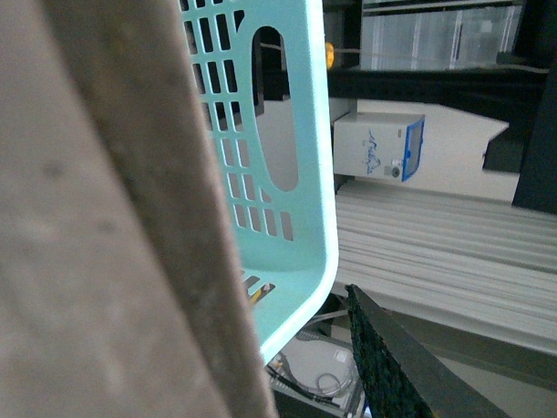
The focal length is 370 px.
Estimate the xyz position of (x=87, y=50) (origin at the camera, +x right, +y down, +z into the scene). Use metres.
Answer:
(-0.045, -0.037, 0.085)

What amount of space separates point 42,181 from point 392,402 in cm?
8.7

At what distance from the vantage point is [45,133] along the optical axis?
0.08m

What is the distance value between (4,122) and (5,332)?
0.137 feet

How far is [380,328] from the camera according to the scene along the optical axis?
82 mm

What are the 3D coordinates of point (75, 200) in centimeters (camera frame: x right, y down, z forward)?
(-4.6, -0.2, 8.1)

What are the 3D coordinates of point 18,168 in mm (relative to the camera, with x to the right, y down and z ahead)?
(-53, -8, 74)

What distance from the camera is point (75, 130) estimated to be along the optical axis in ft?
0.27

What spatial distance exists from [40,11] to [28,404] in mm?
82

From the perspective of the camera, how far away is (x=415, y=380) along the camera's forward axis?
6.8cm

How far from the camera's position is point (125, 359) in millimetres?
88

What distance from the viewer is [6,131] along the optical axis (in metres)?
0.07

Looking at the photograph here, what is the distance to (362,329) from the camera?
88 millimetres

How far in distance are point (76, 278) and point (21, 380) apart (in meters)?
0.02

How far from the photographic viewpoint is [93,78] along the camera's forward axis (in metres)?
0.09

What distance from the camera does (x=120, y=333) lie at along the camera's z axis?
0.287 feet

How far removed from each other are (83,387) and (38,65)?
0.07 metres

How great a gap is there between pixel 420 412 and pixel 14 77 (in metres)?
0.10
